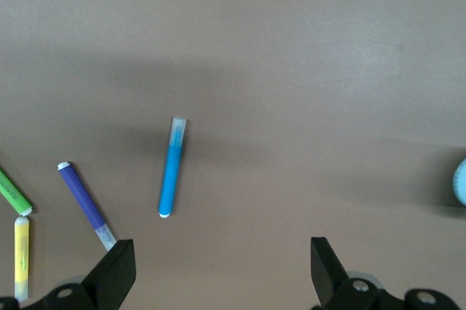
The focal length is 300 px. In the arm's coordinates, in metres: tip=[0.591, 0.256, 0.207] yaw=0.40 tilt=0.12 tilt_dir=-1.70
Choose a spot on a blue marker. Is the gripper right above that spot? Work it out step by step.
Blue marker: at (171, 174)
Going straight down, the gripper lands at: (242, 145)
Error right in the picture ≈ -0.089 m
Error up in the picture ≈ -0.035 m
Picture right, in the arm's axes = (cos(yaw), sin(yaw)) = (cos(0.40), sin(0.40)) = (0.921, 0.389)
Picture up, in the arm's axes = (-sin(yaw), cos(yaw)) = (-0.389, 0.921)
Move = error right × picture right + error up × picture up = -0.089 × (0.921, 0.389) + (-0.035) × (-0.389, 0.921) = (-0.068, -0.067) m
New position = tip + move = (0.591, 0.256) + (-0.068, -0.067) = (0.523, 0.189) m
Length of the move = √((-0.068)² + (-0.067)²) = 0.095 m
Lined up (within 0.02 m)? 0.095 ≥ 0.02, so no
